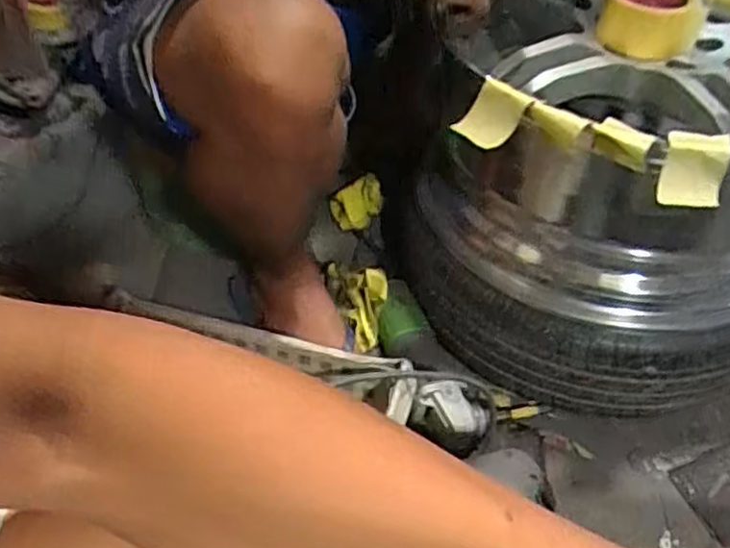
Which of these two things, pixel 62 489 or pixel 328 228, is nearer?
pixel 62 489

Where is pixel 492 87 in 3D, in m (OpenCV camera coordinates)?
(0.113, -0.162, 0.602)

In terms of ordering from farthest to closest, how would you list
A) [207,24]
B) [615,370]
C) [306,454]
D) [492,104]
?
[615,370]
[492,104]
[207,24]
[306,454]

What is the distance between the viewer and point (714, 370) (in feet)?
2.370

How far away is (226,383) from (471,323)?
0.599 metres

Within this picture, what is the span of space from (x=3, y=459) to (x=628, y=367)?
643 millimetres

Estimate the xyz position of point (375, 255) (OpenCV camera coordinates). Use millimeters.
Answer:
(17, -26, 1004)

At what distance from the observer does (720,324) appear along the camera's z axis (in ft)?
2.270

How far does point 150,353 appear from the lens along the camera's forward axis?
0.760ft

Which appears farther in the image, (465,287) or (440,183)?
(440,183)

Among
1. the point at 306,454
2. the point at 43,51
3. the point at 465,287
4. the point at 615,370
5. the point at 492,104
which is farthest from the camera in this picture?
the point at 43,51

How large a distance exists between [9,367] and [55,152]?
1217 millimetres

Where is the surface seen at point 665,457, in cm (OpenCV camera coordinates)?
(35.7, 21.8, 77.3)

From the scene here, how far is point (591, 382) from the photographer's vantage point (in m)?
0.735

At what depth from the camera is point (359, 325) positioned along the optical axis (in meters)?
0.910

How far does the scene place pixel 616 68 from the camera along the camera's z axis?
63.0cm

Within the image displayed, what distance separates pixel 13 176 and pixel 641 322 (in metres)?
1.080

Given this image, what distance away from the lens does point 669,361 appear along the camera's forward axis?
2.316ft

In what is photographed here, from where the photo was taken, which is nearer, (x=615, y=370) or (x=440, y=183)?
(x=615, y=370)

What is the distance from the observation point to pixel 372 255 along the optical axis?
1.012m

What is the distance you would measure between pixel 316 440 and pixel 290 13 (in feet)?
1.242

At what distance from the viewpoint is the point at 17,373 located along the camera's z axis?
0.700 feet

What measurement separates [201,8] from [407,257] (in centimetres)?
47.2
